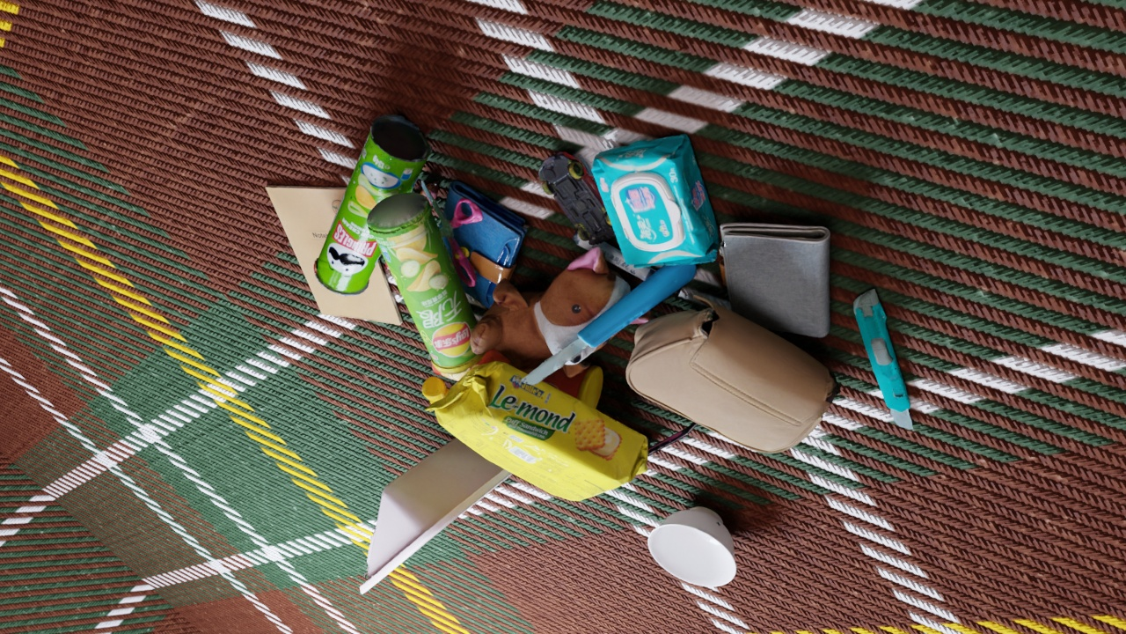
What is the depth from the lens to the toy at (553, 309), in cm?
89.5
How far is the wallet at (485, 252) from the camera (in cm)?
94.2
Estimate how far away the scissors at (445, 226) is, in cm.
91.1
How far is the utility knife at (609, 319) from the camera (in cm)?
83.1
